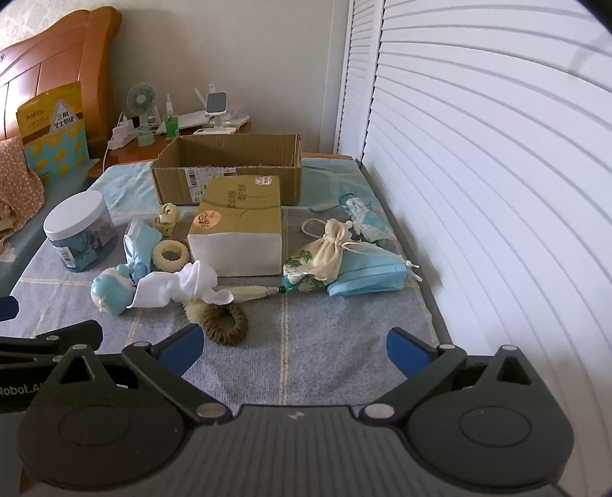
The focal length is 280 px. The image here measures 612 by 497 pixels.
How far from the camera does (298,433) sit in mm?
50

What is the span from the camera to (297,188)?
39.8 centimetres

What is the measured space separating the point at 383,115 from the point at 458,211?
0.292 metres

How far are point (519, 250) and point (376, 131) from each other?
40.6cm

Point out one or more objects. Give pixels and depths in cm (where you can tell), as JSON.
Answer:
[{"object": "cardboard box", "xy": [230, 168]}, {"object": "checked blanket", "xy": [325, 332], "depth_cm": 25.8}]

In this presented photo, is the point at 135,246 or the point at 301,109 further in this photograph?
the point at 301,109

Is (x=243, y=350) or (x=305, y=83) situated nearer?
(x=243, y=350)

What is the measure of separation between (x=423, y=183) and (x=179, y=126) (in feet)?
2.797

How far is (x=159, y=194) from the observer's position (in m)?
0.394

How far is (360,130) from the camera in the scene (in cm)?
57.4

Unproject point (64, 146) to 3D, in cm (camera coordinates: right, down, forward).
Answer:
(-77.5, -38.6, 65.3)

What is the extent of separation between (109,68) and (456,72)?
3.561ft

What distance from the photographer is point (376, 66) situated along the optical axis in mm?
449

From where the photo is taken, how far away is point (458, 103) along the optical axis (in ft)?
0.757

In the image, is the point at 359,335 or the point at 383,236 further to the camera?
the point at 383,236

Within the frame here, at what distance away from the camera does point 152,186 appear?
46.3 centimetres

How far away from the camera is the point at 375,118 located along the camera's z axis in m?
0.496

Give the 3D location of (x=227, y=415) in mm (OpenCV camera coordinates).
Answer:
(-15, 33, 54)
